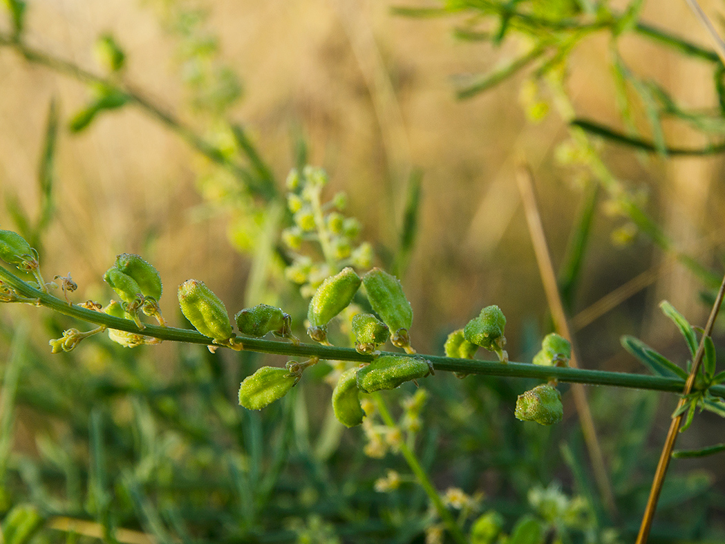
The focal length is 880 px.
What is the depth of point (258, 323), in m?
0.10
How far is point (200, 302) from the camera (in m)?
0.10
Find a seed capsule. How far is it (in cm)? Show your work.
Pixel: (390, 305)
Edge pixels: (374, 269), (408, 348)
Span in the image = sqrt((408 - 374)**2 + (348 - 269)**2) = 86 px
True span ~ 1.1 cm
Depth = focal length * true span / span in the image = 880 * 1.1 / 86 = 11.3 cm
